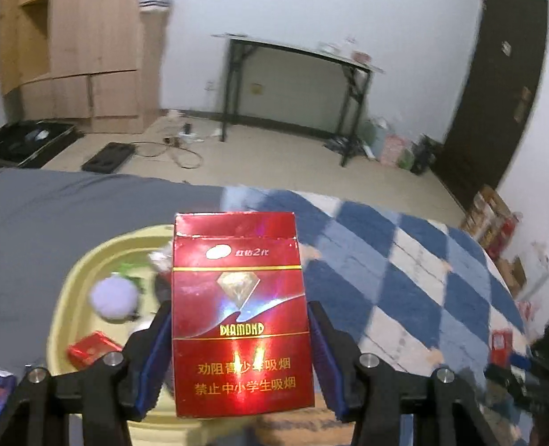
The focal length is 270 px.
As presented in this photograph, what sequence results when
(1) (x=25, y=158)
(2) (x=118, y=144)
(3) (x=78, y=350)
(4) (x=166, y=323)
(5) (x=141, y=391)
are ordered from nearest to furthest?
(5) (x=141, y=391) < (4) (x=166, y=323) < (3) (x=78, y=350) < (1) (x=25, y=158) < (2) (x=118, y=144)

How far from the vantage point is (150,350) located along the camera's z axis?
0.078 m

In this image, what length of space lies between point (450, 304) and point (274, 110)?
1934 mm

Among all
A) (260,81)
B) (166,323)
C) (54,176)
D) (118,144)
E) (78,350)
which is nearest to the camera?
(166,323)

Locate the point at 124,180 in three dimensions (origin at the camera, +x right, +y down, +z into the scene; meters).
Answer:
(-0.278, -0.083, 0.456)

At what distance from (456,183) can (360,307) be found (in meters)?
2.186

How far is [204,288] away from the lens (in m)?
0.105

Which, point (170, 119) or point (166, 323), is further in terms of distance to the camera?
point (170, 119)

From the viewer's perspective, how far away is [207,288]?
0.105 m

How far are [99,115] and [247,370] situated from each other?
197.4 cm

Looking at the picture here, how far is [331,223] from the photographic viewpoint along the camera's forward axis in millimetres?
473

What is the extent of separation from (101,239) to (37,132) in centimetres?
169.7

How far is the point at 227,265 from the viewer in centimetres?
11.2

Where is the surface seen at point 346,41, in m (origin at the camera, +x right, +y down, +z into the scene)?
(0.466, -1.097, 1.363)

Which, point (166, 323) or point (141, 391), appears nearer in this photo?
point (141, 391)

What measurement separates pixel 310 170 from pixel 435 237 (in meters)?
1.247

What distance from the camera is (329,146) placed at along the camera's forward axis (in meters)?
1.997

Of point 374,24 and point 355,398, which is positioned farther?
point 374,24

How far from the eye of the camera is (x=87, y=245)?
13.17 inches

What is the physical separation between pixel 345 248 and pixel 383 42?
196.3 centimetres

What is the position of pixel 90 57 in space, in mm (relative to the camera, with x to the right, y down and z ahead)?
(-1081, -1058, 1171)

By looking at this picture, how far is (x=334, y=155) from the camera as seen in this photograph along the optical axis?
1936 mm

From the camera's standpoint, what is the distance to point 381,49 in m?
1.653
